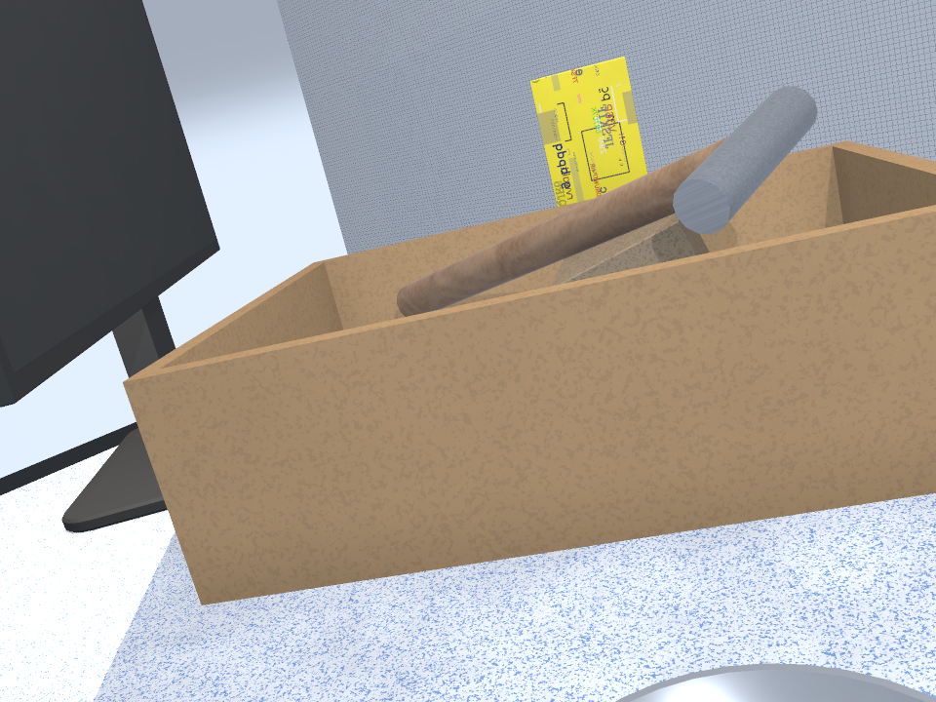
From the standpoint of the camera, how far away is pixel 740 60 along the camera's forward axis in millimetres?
3903

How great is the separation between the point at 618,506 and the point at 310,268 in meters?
0.352

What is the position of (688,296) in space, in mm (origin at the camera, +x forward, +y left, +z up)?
(380, -92, 23)

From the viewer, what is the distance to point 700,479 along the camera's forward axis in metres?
0.402

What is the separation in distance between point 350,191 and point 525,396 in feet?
18.198

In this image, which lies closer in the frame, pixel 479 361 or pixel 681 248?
pixel 479 361

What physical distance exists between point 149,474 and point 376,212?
514.5 cm

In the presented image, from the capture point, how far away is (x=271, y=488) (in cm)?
43.3

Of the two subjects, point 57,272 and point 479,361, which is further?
point 57,272

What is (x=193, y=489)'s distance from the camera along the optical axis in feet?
1.439

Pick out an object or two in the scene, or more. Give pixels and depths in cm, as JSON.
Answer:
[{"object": "hammer", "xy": [635, 205], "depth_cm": 47.5}]

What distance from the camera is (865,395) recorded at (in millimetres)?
381

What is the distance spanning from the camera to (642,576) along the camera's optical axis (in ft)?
1.252

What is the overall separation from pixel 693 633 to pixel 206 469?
23.5 centimetres

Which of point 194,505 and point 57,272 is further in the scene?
point 57,272

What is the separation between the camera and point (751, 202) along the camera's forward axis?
642mm

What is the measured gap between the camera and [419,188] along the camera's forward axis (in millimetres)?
5393

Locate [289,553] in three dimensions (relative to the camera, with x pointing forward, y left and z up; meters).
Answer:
(0.441, 0.087, -0.098)
